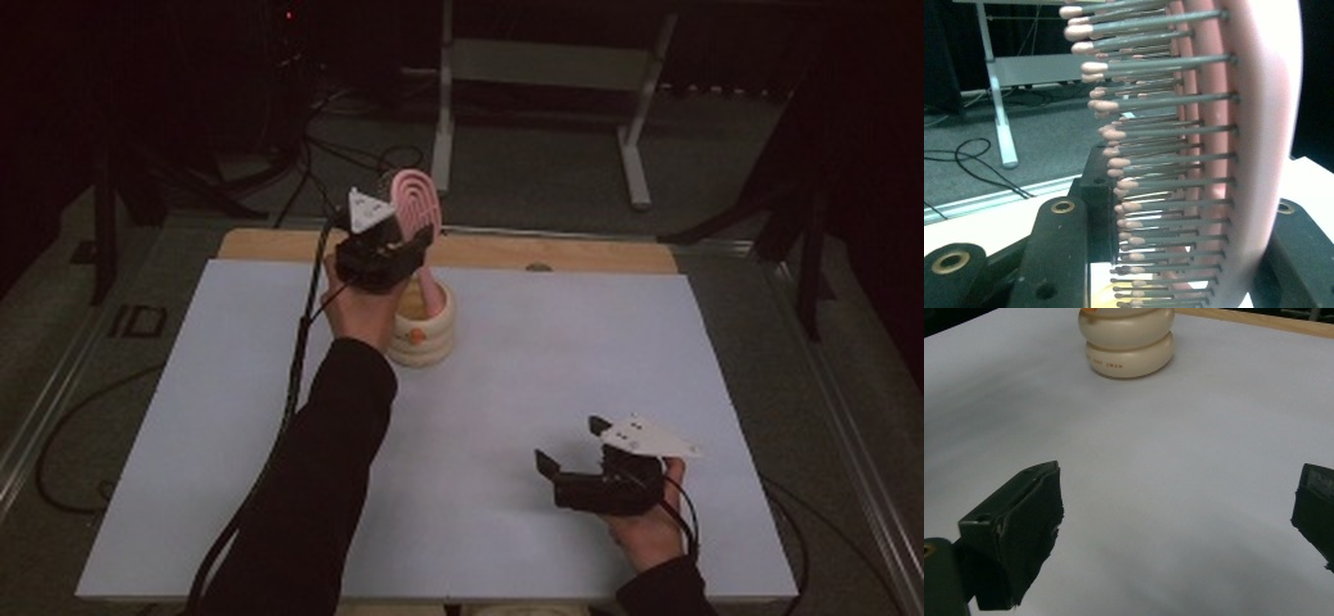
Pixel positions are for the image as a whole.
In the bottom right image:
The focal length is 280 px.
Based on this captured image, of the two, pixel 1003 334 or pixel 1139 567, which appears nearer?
pixel 1139 567

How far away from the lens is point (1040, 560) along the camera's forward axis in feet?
0.26

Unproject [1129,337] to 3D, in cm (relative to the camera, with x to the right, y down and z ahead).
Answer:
(0.1, -12.0, 27.0)

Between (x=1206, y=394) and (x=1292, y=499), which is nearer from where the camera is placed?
(x=1292, y=499)

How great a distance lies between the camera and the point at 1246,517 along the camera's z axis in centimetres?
17.6

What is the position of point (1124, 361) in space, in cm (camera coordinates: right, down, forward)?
(-0.4, -10.3, 28.7)

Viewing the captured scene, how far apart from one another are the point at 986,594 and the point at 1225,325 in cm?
41.5

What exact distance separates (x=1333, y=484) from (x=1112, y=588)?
0.13 m

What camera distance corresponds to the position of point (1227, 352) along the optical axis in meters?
0.32

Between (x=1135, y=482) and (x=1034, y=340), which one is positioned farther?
(x=1034, y=340)

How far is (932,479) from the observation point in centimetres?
23.9

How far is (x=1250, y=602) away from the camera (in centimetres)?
14.2

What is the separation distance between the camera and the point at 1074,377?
12.71 inches

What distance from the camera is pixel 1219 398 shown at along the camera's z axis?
0.26m

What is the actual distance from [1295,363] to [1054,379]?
0.27 metres

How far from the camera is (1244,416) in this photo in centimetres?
24.2

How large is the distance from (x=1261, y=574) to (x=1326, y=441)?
130 millimetres

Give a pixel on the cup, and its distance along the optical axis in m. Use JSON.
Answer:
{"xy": [1126, 347], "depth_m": 0.278}
